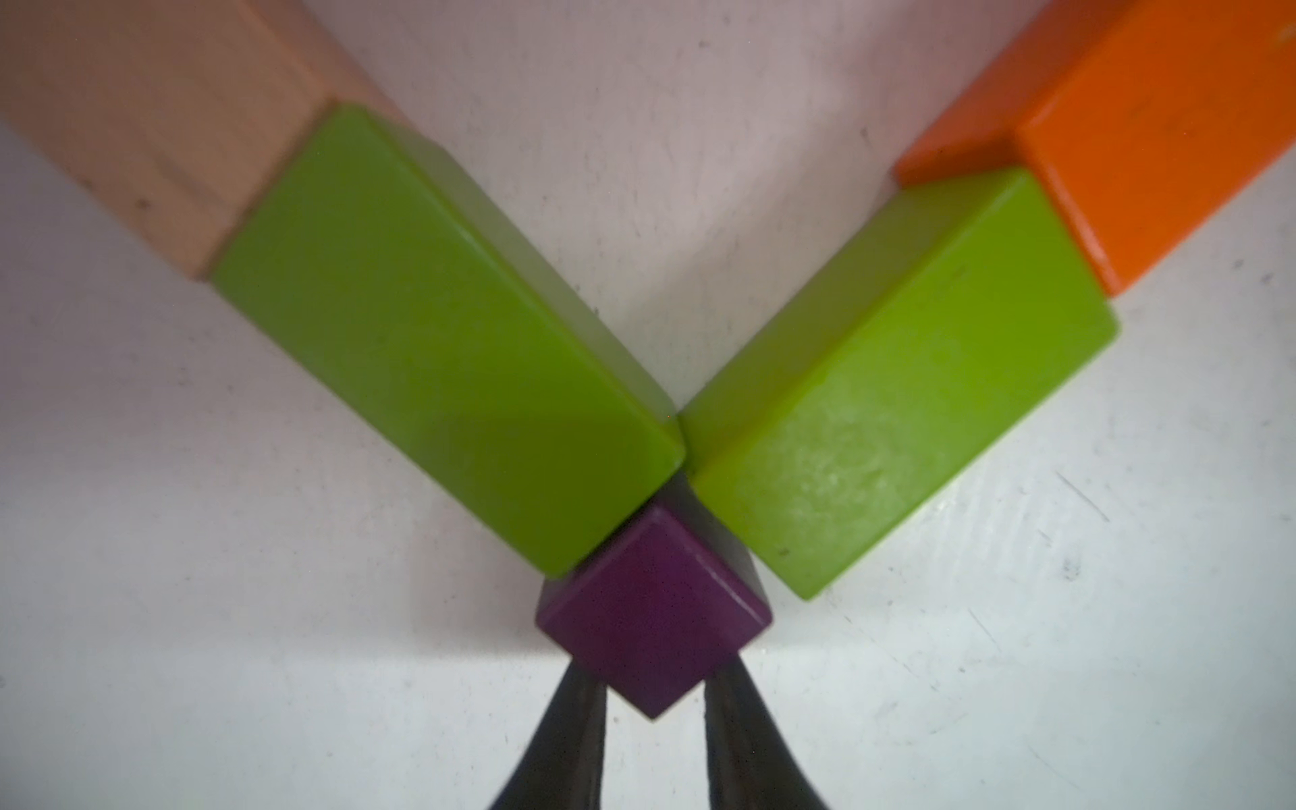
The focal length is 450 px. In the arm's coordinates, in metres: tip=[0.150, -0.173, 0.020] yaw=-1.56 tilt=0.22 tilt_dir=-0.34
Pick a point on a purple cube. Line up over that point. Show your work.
Purple cube: pixel (653, 609)
Where the gripper would land: (649, 654)
Error right in the picture ≈ 0.000 m
Error up in the picture ≈ 0.021 m
Picture right, in the arm's axes = (cos(yaw), sin(yaw)) = (cos(-1.56), sin(-1.56)) = (0.011, -1.000)
Picture up, in the arm's axes = (-sin(yaw), cos(yaw)) = (1.000, 0.011)
Move = error right × picture right + error up × picture up = 0.000 × (0.011, -1.000) + 0.021 × (1.000, 0.011) = (0.021, 0.000) m
Goal = tip + move = (0.150, -0.173) + (0.021, 0.000) = (0.171, -0.173) m
Distance to move = √(0.021² + 0.000²) = 0.021 m
Lined up already (within 0.02 m)? 0.021 ≥ 0.02, so no
